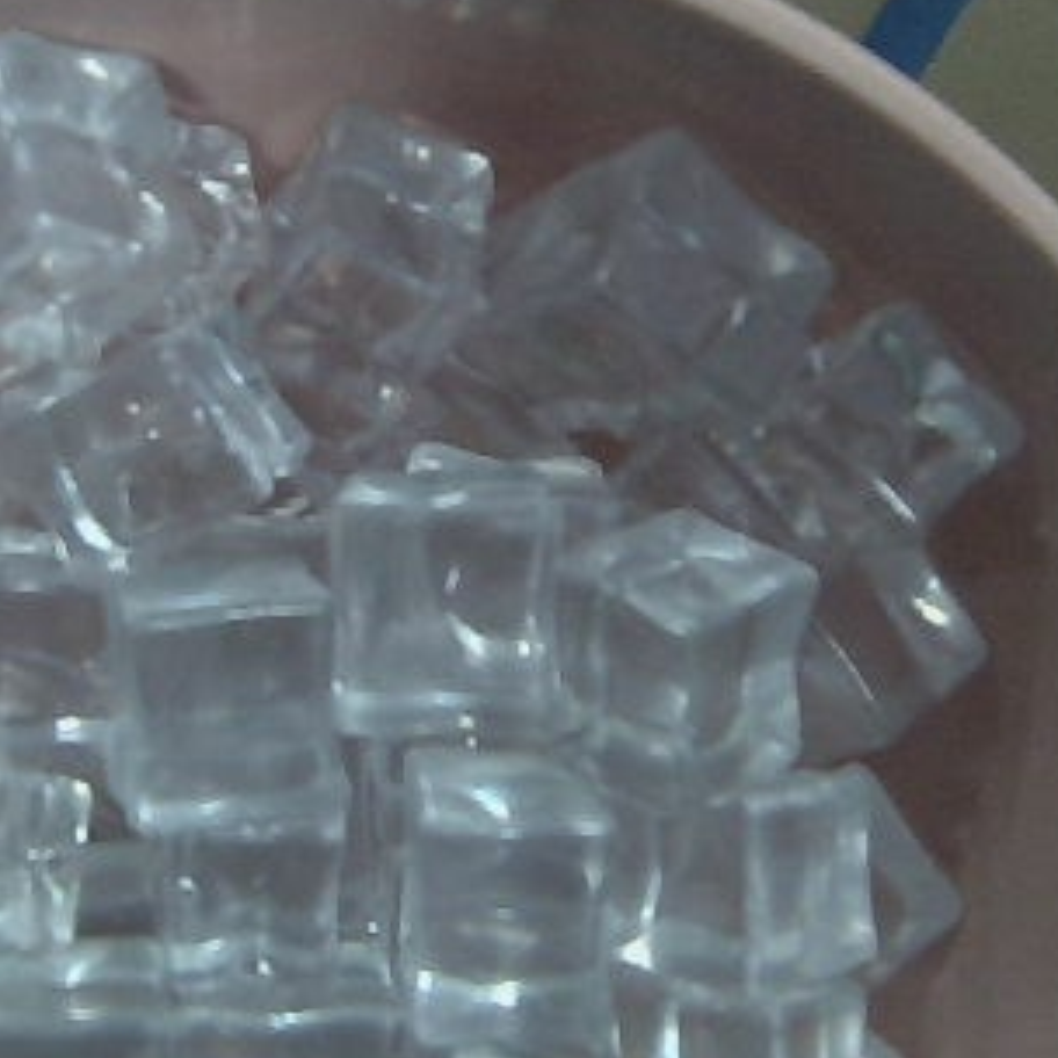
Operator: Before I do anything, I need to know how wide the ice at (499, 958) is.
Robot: 2.1cm
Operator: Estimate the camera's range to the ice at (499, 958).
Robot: 16.7cm
